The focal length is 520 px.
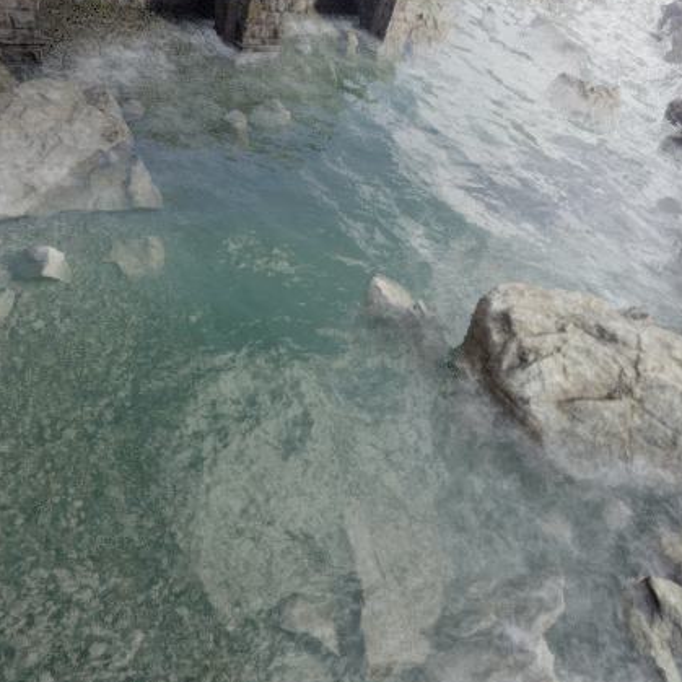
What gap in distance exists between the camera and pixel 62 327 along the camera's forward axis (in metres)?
11.5

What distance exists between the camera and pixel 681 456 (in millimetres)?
12274

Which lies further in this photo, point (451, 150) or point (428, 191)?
point (451, 150)

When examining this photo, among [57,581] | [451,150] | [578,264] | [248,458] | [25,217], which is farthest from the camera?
[451,150]

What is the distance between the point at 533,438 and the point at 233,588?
6962mm

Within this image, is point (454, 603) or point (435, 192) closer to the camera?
point (454, 603)

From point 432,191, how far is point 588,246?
22.2 ft

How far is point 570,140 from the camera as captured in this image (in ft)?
94.1

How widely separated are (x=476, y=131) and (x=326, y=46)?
331 inches

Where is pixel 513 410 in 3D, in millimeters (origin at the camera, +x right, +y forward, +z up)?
(3830, 11623, -1559)

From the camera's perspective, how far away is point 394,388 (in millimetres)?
13621

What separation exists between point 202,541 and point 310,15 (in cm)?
2584

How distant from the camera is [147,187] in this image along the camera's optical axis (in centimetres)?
1443

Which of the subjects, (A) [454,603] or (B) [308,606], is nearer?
(B) [308,606]

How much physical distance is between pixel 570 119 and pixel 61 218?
28865mm

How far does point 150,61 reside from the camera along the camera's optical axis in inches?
733

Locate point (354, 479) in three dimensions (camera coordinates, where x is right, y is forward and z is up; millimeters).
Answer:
(285, 11492, -3056)

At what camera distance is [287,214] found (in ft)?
55.8

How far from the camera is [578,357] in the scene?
11.9m

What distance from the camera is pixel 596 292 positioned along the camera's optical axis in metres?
18.9

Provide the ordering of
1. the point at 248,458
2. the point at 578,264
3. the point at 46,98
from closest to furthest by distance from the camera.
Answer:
the point at 248,458, the point at 46,98, the point at 578,264

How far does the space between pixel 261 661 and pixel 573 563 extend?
6.68 meters

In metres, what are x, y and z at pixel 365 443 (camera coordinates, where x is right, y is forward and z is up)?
(0.57, 12.23, -2.41)
